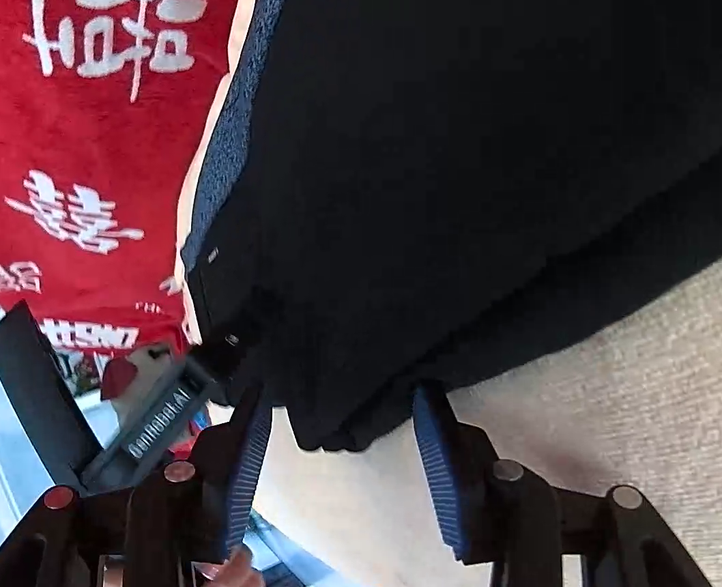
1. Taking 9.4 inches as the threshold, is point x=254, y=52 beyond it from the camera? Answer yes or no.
No
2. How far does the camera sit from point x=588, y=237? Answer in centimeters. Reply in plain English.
The estimated depth of point x=588, y=237 from the camera is 7.4 centimeters.
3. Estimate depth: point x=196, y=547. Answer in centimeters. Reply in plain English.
Point x=196, y=547 appears at a camera distance of 6.2 centimeters.
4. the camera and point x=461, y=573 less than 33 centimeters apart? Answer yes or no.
Yes
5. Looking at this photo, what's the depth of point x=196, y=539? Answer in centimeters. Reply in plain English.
Point x=196, y=539 appears at a camera distance of 6.3 centimeters.
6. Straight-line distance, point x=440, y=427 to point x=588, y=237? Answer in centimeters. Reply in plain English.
The segment joining point x=440, y=427 and point x=588, y=237 has a length of 5.5 centimeters.
